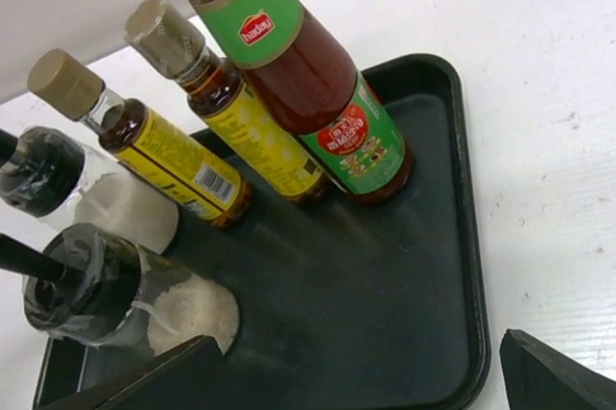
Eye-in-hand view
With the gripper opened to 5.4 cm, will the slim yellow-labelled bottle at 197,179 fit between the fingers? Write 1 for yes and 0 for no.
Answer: 1
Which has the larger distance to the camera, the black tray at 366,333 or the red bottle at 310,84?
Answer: The black tray, it's more distant.
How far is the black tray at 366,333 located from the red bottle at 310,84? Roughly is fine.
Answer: approx 14 cm
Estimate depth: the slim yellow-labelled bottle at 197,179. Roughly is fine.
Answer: Approximately 33 cm.
